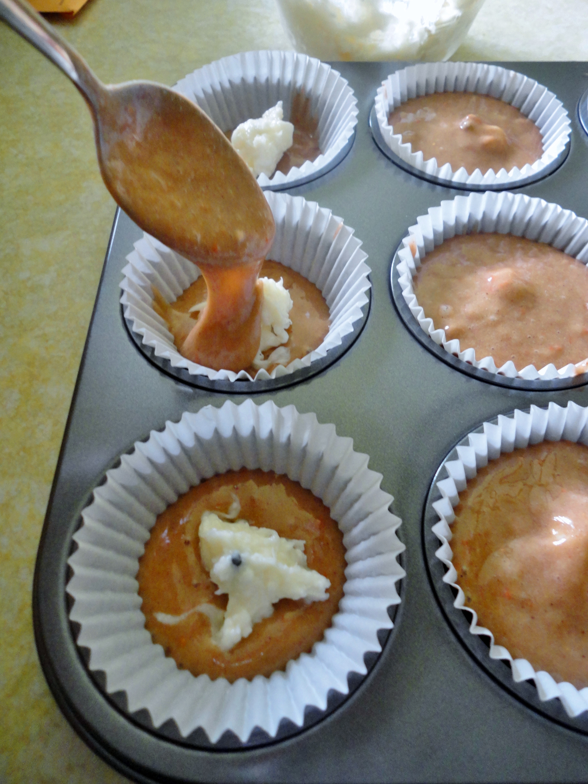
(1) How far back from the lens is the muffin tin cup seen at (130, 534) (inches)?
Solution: 6.0
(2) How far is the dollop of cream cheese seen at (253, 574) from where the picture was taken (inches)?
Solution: 5.6
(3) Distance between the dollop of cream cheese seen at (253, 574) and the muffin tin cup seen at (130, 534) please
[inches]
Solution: 1.1
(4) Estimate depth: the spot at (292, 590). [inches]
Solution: 5.6
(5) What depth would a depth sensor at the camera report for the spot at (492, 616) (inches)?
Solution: 5.7
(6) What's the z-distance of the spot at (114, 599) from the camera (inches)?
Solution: 5.6
